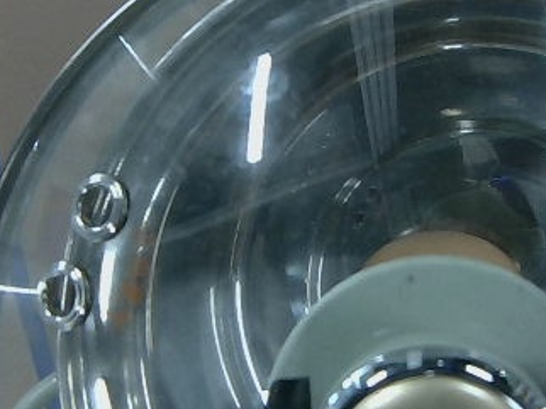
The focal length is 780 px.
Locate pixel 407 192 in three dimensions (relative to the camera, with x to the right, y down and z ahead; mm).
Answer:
(49, -4, 283)

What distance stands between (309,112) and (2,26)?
0.198 m

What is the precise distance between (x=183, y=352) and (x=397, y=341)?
4.57 inches

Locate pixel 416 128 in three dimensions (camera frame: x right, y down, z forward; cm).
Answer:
(5.0, -2.7, 27.0)

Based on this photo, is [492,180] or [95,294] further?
[492,180]

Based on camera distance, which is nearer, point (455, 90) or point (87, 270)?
point (87, 270)

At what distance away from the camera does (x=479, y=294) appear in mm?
168

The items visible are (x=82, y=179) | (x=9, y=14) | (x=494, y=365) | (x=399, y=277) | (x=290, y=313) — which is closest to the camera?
(x=494, y=365)

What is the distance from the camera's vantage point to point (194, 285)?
0.265 meters

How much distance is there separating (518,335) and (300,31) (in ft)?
0.386

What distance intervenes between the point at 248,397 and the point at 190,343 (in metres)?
0.027

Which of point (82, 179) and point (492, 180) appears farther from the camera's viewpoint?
point (492, 180)

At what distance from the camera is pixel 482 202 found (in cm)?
28.1

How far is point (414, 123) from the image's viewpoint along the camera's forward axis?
26.9 cm

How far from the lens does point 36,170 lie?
0.756 ft

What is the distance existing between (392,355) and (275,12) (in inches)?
4.68

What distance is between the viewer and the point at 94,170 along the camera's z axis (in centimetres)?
23.4

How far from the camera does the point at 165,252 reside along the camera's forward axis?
0.255 m

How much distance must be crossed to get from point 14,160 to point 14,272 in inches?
1.23

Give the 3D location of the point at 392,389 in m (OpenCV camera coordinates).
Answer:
(0.022, 0.033, 0.143)

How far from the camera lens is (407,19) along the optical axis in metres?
0.237

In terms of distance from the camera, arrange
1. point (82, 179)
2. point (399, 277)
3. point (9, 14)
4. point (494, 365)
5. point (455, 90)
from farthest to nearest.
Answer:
1. point (9, 14)
2. point (455, 90)
3. point (82, 179)
4. point (399, 277)
5. point (494, 365)

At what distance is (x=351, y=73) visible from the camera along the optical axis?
0.253 m
